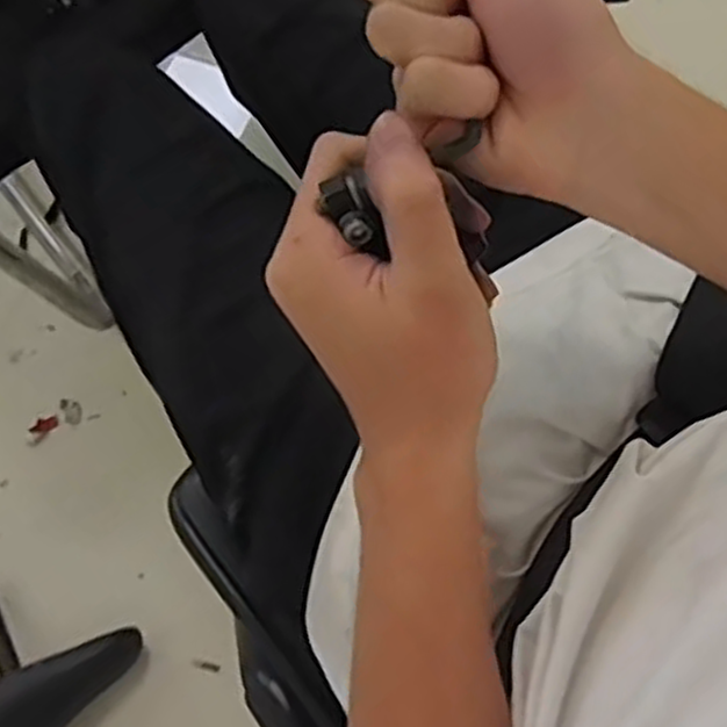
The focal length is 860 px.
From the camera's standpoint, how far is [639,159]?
273 mm

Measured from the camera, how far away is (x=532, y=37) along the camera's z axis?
25.6 centimetres

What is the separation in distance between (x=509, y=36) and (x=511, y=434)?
18.3 centimetres

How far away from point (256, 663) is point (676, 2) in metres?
0.988

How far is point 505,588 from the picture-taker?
0.372m

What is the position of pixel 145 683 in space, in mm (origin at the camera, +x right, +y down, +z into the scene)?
(-227, 344, 1047)

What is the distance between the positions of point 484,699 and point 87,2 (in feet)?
2.037

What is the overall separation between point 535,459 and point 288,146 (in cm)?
35.6

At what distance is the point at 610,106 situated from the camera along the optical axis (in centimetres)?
26.4

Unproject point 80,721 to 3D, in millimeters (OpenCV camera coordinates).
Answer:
(-295, 382, 1057)

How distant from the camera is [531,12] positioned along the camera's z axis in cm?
25.3

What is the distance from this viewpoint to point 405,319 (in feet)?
0.895

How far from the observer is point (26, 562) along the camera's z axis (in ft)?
3.556

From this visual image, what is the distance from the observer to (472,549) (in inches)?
12.25

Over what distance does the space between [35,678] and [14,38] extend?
0.640 meters

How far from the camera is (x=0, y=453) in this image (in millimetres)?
1133

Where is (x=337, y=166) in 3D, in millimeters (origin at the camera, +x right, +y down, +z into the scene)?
(-8, -67, 289)
